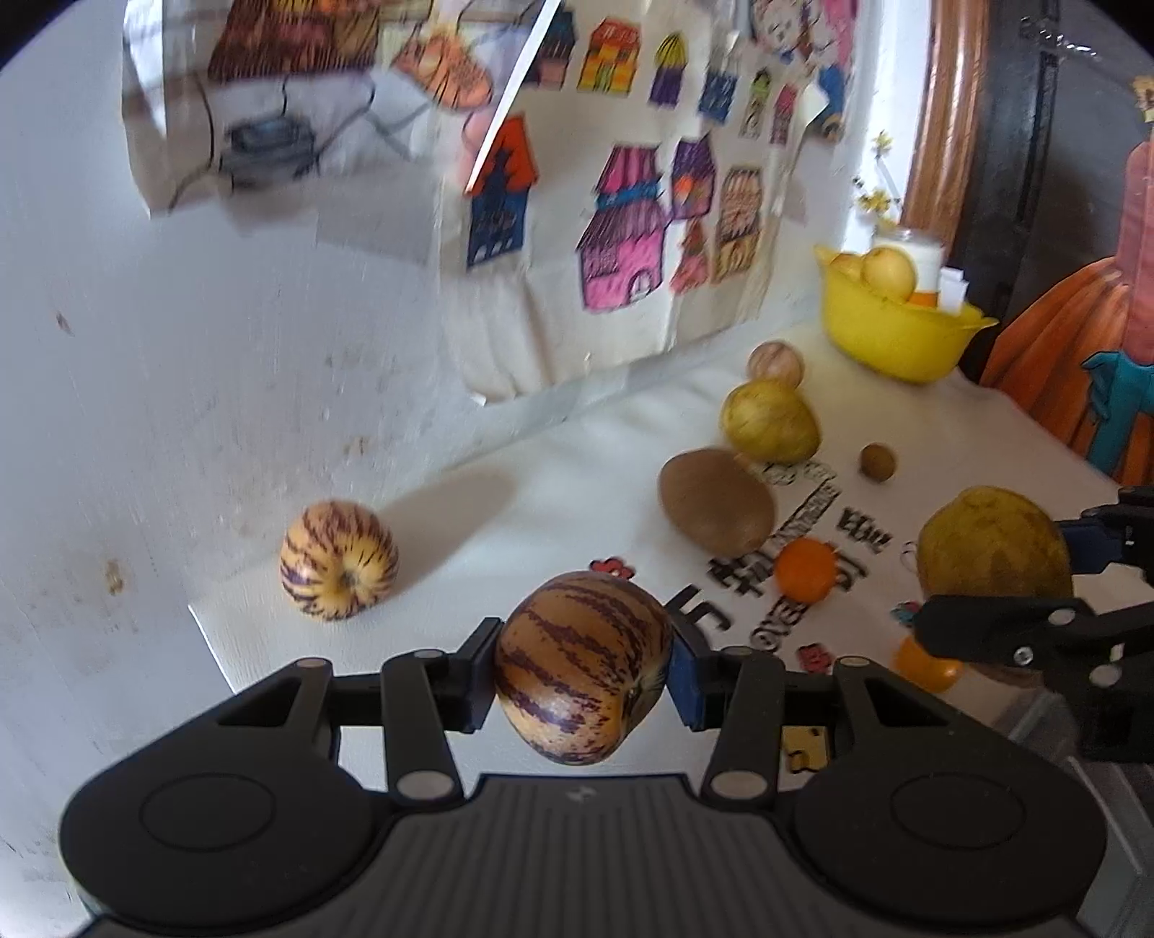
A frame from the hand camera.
Before I pick it up, is the striped tan melon-like fruit located at x=583, y=653 wider than 6 centimetres? (Y/N)
N

Depth check: which is nearer the camera, the yellow bowl located at x=911, y=343 or the striped tan melon-like fruit located at x=583, y=653?
From the camera's viewpoint, the closer of the yellow bowl located at x=911, y=343 and the striped tan melon-like fruit located at x=583, y=653 is the striped tan melon-like fruit.

